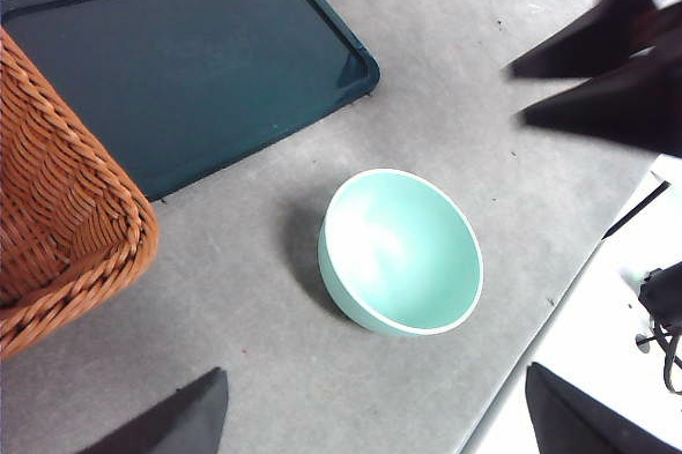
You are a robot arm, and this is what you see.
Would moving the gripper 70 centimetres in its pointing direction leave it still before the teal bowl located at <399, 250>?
Nope
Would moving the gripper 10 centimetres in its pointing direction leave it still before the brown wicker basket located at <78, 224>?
Yep
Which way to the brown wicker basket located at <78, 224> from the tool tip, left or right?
Left
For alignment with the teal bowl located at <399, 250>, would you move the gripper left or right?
Right
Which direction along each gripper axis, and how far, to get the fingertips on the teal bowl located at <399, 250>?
Right: 1.5 centimetres, down: 7.1 centimetres and forward: 28.4 centimetres
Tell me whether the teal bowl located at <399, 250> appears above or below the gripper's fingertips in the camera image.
Above
